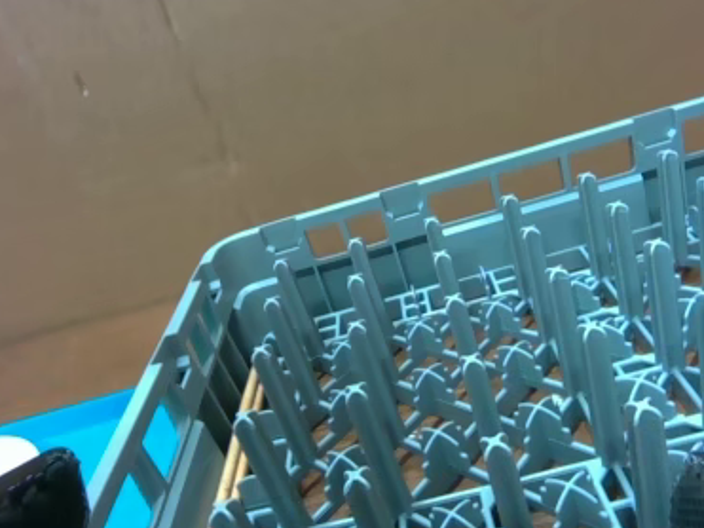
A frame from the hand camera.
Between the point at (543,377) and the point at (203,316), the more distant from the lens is the point at (203,316).
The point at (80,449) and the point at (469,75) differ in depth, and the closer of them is the point at (80,449).
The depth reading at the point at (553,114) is fifty-eight centimetres.
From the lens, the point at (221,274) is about forty-six centimetres away.
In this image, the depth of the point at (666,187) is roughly forty-one centimetres.
